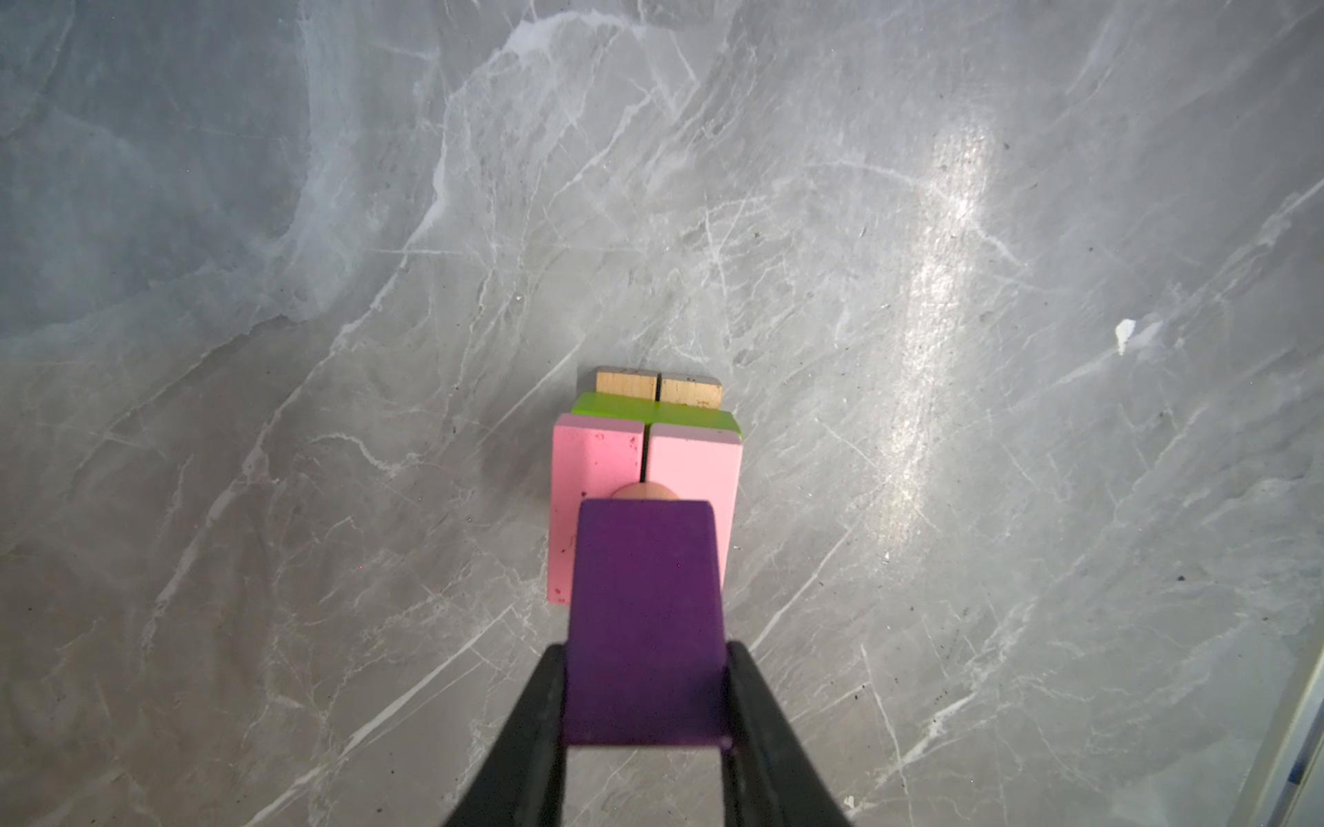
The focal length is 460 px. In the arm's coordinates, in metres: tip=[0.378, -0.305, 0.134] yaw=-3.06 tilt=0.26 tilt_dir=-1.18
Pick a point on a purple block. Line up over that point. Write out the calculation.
Purple block: at (645, 644)
Going straight down, the gripper lands at: (641, 674)
Offset right in the image: about 0.001 m
Offset up in the image: about 0.011 m
Image right, in the arm's axes = (cos(yaw), sin(yaw)) = (cos(-3.06), sin(-3.06)) = (-0.997, -0.082)
Image up, in the arm's axes = (-sin(yaw), cos(yaw)) = (0.082, -0.997)
Move = offset right * image right + offset up * image up = 0.001 * (-0.997, -0.082) + 0.011 * (0.082, -0.997) = (0.000, -0.011) m
New position = tip + move = (0.378, -0.305) + (0.000, -0.011) = (0.378, -0.316) m
Distance to move = sqrt(0.000^2 + (-0.011)^2) = 0.011 m
Lined up already (within 0.02 m)? 0.011 < 0.02, so yes
